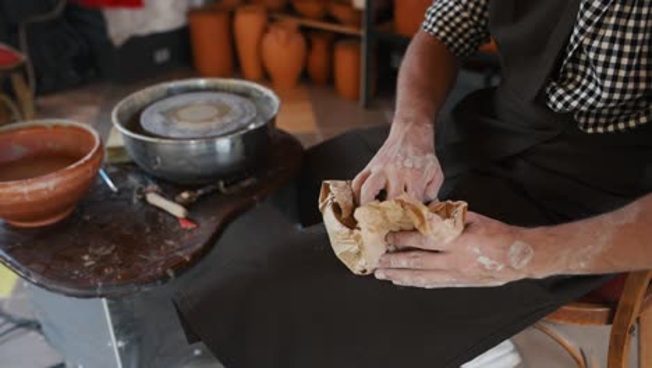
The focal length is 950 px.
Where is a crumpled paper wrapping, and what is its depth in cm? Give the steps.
Location: (379, 222)
Edges: (326, 225), (464, 219)
Apparent span = sqrt((464 - 326)**2 + (225 - 219)**2) = 138 px
Real span ~ 18.1 cm
Distance from the camera = focal length * real span / apparent span = 950 * 18.1 / 138 = 124.6 cm
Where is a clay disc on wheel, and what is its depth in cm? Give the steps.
Location: (198, 115)
Edges: (141, 120), (255, 110)
Apparent span = sqrt((255 - 141)**2 + (120 - 110)**2) = 114 px
Real span ~ 19.3 cm
Distance from the camera = focal length * real span / apparent span = 950 * 19.3 / 114 = 160.8 cm
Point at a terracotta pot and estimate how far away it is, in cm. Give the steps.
Location: (250, 39)
Edges: (250, 6), (251, 80)
Apparent span = sqrt((251 - 250)**2 + (80 - 6)**2) = 74 px
Real span ~ 24.4 cm
Distance from the camera = focal length * real span / apparent span = 950 * 24.4 / 74 = 313.2 cm
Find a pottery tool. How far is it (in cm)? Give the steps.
Location: (213, 188)
Edges: (174, 200), (255, 180)
Apparent span = sqrt((255 - 174)**2 + (200 - 180)**2) = 83 px
Real span ~ 13.2 cm
Distance from the camera = focal length * real span / apparent span = 950 * 13.2 / 83 = 151.1 cm
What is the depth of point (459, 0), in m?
1.554
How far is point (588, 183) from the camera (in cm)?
136.0
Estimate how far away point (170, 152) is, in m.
1.494
